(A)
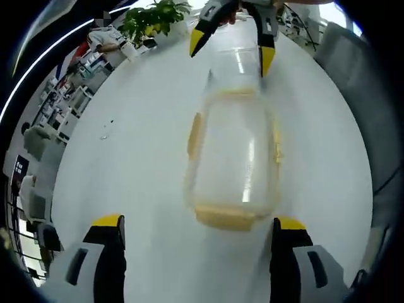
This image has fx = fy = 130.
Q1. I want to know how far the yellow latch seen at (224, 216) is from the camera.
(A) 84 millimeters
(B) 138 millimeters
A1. (B)

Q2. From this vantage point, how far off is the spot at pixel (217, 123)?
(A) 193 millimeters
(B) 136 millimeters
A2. (A)

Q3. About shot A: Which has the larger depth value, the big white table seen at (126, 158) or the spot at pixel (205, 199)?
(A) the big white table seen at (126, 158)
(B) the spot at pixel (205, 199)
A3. (A)

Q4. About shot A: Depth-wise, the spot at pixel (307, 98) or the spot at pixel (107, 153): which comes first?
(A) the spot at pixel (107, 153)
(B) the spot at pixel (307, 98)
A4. (B)

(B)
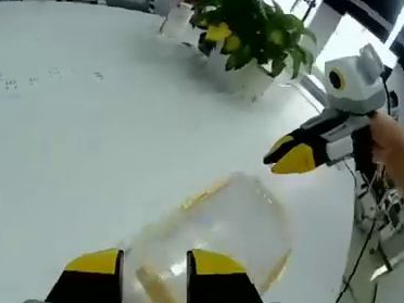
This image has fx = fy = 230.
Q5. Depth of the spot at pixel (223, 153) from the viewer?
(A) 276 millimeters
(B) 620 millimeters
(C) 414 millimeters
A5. (C)

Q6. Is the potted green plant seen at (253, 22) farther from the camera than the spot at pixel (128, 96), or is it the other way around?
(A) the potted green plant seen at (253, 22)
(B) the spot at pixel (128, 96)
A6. (A)

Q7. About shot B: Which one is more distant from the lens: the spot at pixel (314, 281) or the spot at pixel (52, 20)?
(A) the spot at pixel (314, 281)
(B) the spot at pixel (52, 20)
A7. (B)

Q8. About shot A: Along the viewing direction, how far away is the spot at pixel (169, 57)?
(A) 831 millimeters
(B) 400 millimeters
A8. (B)

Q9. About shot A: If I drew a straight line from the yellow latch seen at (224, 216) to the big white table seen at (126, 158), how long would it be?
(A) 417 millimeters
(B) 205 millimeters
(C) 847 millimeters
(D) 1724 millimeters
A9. (B)

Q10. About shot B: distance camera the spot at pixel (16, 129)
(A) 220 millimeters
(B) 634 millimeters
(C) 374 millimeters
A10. (A)

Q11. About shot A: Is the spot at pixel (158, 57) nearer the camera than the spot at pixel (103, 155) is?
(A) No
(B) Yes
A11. (A)

